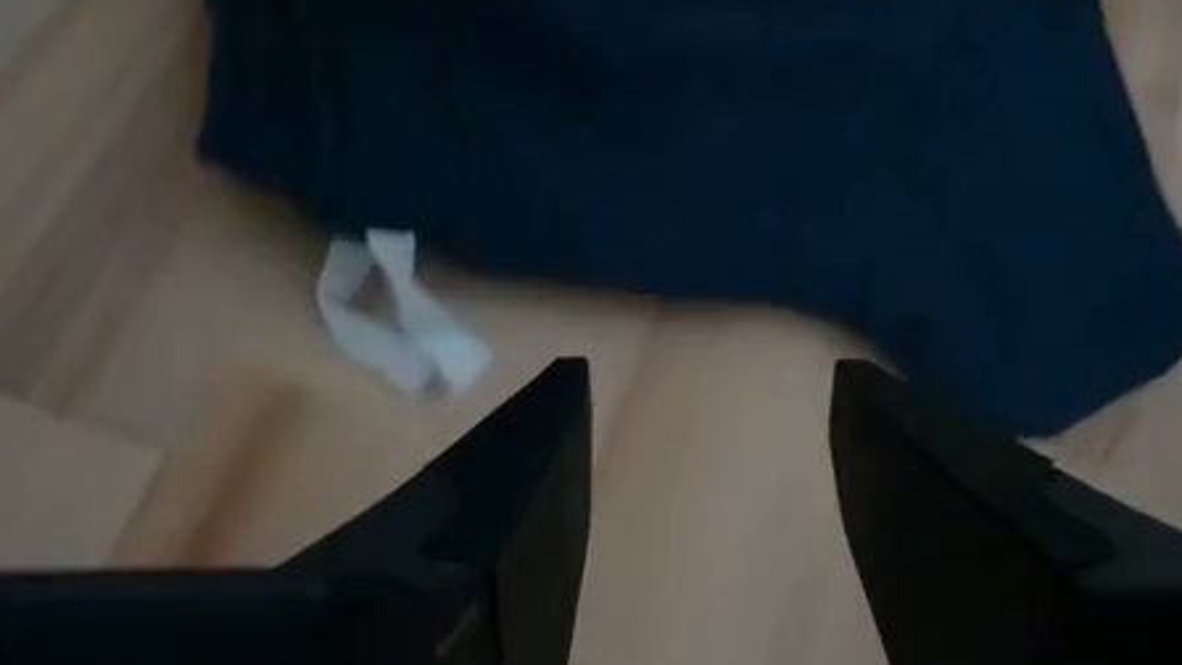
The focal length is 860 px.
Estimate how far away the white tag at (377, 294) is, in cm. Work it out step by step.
True size ≈ 4.1 cm
Endpoints: (342, 241), (433, 378)
Size in the image = √((433 − 342)² + (378 − 241)²) = 164 px
Depth = focal length × true size / size in the image = 860 × 4.1 / 164 = 21.5 cm
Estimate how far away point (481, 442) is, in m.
0.08
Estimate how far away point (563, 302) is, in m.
0.23
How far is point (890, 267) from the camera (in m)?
0.28
